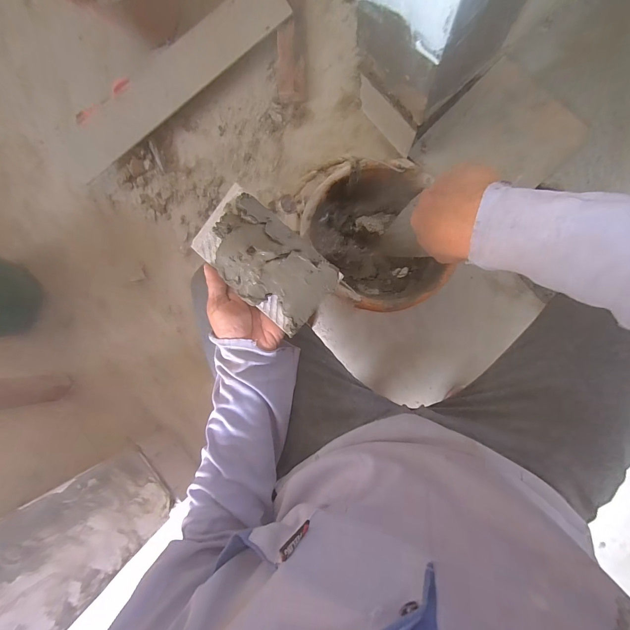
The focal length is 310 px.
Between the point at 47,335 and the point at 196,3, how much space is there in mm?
871

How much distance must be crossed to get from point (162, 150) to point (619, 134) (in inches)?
38.65

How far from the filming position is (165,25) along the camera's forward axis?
0.716 m

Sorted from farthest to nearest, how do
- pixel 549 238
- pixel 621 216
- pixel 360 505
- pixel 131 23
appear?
pixel 131 23 → pixel 360 505 → pixel 549 238 → pixel 621 216

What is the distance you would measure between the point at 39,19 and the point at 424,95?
1053mm

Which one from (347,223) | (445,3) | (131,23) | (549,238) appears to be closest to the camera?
(549,238)

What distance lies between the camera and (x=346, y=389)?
42.3cm

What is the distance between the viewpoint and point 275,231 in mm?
327

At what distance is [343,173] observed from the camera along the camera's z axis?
513 mm

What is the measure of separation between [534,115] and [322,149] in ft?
1.407

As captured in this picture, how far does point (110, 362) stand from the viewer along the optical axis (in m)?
0.709

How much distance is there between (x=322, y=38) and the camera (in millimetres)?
691

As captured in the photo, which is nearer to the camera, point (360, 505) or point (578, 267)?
point (578, 267)

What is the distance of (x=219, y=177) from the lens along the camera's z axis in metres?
0.718

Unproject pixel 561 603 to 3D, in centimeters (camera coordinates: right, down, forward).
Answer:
(12.9, 15.1, 16.0)

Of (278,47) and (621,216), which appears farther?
(278,47)

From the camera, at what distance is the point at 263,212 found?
0.334 metres

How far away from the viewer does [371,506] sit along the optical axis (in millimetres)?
246

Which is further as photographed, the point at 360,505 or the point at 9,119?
the point at 9,119

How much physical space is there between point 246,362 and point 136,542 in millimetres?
376

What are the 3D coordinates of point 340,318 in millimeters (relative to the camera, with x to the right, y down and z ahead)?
(55, 7, 669)

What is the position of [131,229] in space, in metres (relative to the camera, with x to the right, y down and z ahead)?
(-0.440, -0.206, 0.737)

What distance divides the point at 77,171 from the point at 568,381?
3.358 feet
